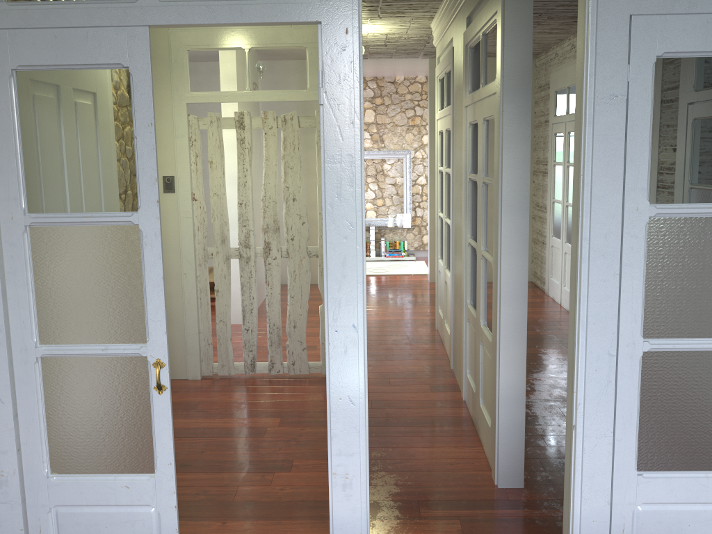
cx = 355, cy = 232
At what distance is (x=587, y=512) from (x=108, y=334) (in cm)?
167

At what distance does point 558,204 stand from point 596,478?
549 centimetres

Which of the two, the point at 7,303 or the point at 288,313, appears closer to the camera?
the point at 7,303

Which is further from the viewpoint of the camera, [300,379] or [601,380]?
[300,379]

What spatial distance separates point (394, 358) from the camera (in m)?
5.37

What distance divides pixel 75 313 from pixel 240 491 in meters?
1.74

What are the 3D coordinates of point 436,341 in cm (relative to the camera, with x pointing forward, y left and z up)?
(584, -76, -103)

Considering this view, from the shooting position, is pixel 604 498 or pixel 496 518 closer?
pixel 604 498

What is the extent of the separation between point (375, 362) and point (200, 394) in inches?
58.5

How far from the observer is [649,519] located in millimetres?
2041

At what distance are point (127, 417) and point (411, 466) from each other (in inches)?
78.0

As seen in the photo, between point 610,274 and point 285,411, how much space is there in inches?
116

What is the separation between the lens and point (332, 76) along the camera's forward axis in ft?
6.08

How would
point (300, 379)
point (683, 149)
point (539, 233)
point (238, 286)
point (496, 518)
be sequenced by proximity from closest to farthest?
point (683, 149), point (496, 518), point (300, 379), point (238, 286), point (539, 233)

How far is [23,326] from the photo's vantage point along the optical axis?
6.52 ft

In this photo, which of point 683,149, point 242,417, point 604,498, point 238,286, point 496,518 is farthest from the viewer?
point 238,286

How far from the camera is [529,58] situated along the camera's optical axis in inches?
118

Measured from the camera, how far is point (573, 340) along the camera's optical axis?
2.03 metres

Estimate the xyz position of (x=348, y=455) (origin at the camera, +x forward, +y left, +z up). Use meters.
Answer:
(2.01, 0.03, -0.73)

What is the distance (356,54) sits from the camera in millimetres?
1857

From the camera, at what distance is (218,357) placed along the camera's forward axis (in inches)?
196

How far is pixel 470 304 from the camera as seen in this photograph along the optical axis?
423 centimetres

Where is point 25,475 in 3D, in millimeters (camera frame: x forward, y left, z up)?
(2056, 1104, -813)
